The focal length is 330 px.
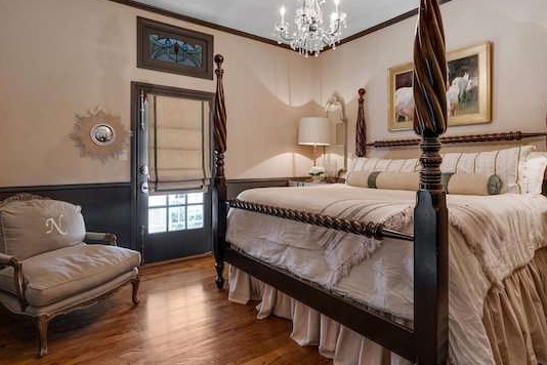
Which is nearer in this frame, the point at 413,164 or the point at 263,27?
the point at 413,164

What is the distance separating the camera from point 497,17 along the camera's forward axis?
318 cm

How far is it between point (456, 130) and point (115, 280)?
11.4 ft

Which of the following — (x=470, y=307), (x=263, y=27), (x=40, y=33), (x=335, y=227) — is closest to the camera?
(x=470, y=307)

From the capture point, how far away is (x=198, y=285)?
9.88ft

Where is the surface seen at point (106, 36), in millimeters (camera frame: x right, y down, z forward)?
(-1708, -1483, 3252)

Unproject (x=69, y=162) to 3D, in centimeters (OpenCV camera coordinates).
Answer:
(-199, -19, 305)

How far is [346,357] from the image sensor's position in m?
1.83

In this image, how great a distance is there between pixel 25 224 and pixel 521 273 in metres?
3.21

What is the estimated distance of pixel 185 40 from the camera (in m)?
3.81

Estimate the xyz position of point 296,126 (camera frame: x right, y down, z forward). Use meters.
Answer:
(0.33, -0.82, 4.85)

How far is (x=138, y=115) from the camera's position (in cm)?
344

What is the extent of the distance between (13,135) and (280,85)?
10.4 ft

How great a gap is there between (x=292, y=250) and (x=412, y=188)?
57.9 inches

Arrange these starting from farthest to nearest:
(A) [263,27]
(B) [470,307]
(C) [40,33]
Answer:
(A) [263,27], (C) [40,33], (B) [470,307]

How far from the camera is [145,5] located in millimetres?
3474

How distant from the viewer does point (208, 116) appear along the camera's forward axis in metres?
3.98

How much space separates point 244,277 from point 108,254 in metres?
1.07

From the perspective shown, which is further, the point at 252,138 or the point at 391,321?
the point at 252,138

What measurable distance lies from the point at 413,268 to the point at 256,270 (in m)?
1.25

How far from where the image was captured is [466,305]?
1.37 metres

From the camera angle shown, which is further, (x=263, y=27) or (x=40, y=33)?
(x=263, y=27)

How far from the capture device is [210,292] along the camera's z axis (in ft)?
9.32
